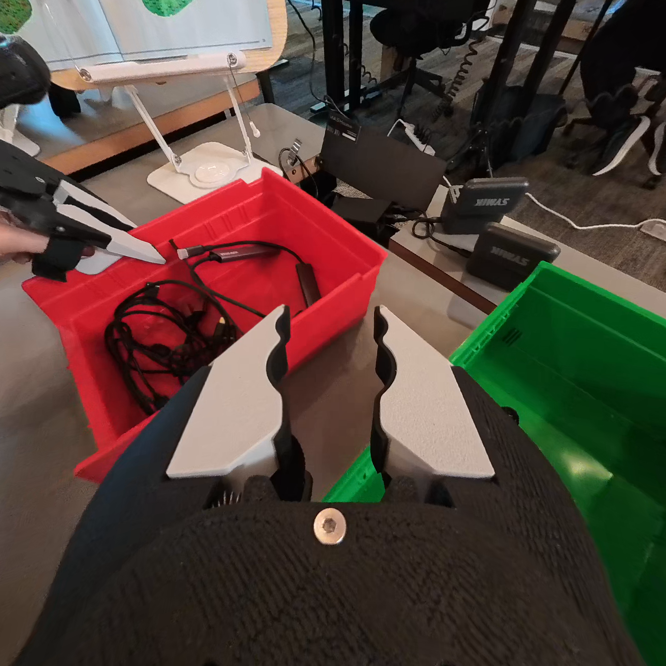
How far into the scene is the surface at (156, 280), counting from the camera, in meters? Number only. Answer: 0.334
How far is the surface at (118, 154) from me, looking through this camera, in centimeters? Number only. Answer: 57.0
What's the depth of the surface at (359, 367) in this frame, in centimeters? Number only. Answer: 31.4
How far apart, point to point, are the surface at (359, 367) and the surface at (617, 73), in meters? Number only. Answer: 2.043
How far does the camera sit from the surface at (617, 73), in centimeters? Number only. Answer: 129.4
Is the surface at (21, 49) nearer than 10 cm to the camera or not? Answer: nope
